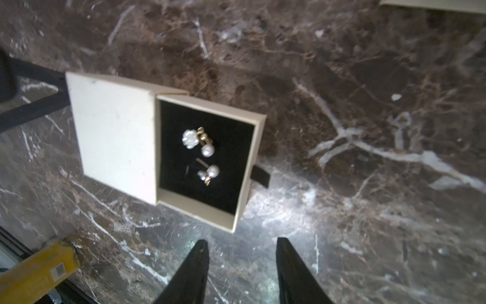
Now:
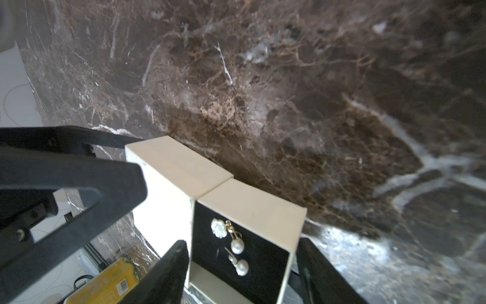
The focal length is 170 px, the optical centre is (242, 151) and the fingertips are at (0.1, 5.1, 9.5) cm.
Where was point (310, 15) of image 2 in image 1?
[275, 12]
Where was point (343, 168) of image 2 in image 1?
[289, 136]
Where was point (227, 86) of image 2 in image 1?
[202, 59]
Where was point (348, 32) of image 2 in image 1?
[300, 32]
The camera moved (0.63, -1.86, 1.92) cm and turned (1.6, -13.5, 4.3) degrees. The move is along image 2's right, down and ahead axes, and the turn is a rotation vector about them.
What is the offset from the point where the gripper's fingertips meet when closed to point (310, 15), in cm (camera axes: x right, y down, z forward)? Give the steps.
Match in image 1: (275, 12)
Lens distortion: small
With the camera's turn undone = (275, 12) rotated by (-1.6, 13.5, -4.3) degrees = (307, 7)
Disparity in y = 7 - 15 = -8 px, too small to triangulate
Depth: about 8.1 cm
Right of the camera: about 3.2 cm
Down from the camera: about -6.0 cm
Offset = (right, down, depth) - fingertips = (3.2, -6.0, 8.1) - (0.1, 5.1, 9.5) = (3.1, -11.1, -1.4) cm
Between the fingers? no
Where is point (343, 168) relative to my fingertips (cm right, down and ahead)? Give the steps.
Match in image 1: (289, 136)
Lens distortion: small, but non-square pixels can throw off triangulation
Depth: about 9.1 cm
Right of the camera = (x - centre x) * depth / focal length = (343 - 242) * 9.1 / 170 = 5.4 cm
Down from the camera = (y - centre y) * depth / focal length = (168 - 151) * 9.1 / 170 = 0.9 cm
Offset = (right, down, depth) - fingertips = (5.4, 0.9, 9.1) - (0.1, 5.1, 9.5) = (5.3, -4.2, -0.4) cm
Between the fingers? no
